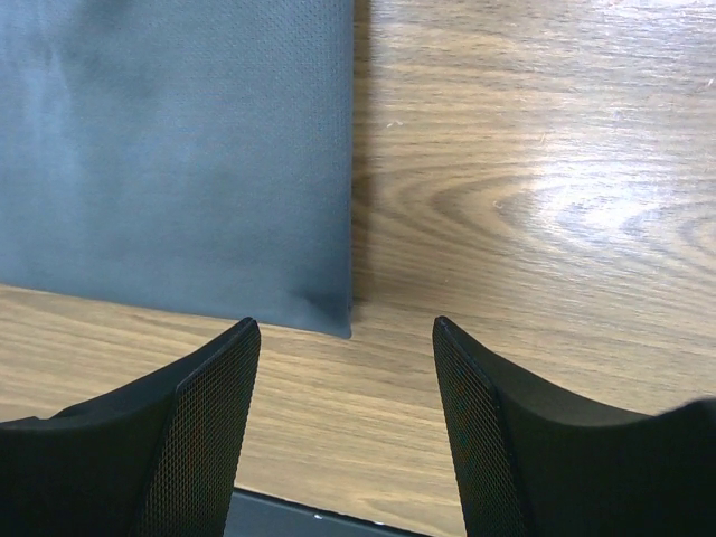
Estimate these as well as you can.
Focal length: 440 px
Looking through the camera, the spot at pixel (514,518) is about 0.075 meters away.
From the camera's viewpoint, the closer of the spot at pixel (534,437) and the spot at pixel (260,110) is the spot at pixel (534,437).
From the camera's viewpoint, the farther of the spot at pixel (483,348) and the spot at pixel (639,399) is the spot at pixel (639,399).
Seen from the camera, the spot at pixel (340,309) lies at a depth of 0.171 meters.
